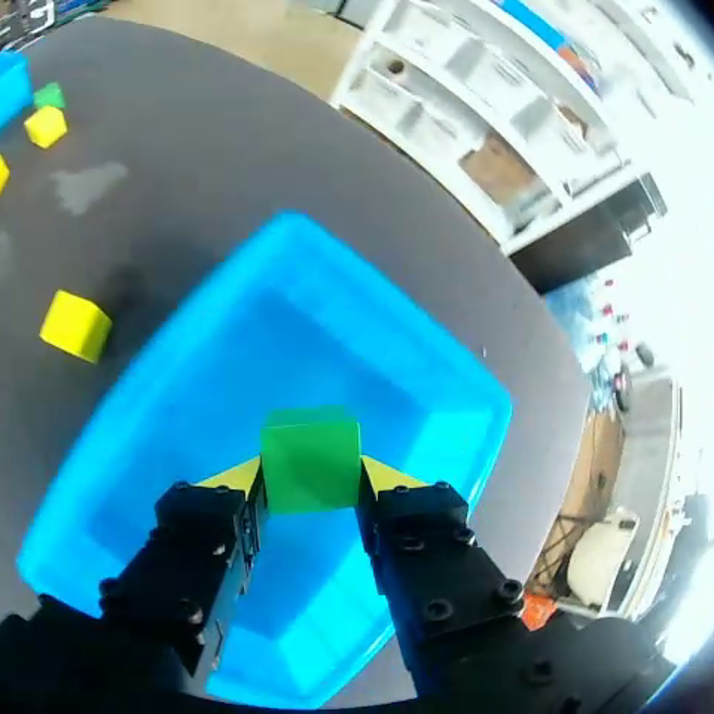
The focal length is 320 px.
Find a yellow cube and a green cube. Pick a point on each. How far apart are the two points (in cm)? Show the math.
Yellow cube: pixel (78, 326), depth ≈ 13.2 cm
Green cube: pixel (308, 445), depth ≈ 9.9 cm
Gap in the image plane ≈ 13.5 cm
Depth gap = 13.2 - 9.9 = 3.3 cm
Distance = √(gap in the image plane² + depth gap²) = √(13.5² + 3.3²) = 13.9 cm
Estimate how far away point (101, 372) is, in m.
0.157
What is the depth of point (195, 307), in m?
0.117
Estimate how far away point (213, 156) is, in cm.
21.2
